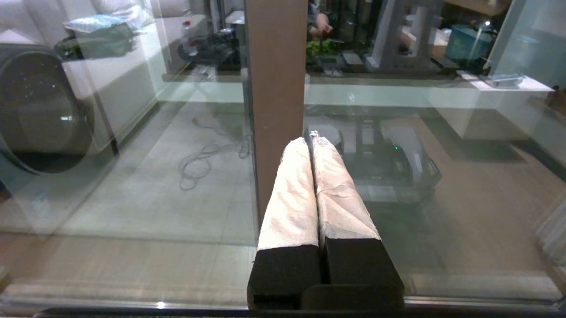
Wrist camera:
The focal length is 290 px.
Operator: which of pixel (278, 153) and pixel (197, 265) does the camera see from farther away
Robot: Pixel (197, 265)
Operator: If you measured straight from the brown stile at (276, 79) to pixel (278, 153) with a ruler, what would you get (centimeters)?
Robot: 12.4cm
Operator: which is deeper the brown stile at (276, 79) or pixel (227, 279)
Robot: Pixel (227, 279)
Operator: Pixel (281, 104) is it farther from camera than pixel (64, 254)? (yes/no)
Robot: No
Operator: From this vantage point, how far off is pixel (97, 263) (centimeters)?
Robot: 111.1cm
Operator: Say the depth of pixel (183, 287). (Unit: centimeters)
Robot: 102.5cm
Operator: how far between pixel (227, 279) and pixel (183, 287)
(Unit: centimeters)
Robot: 16.1cm
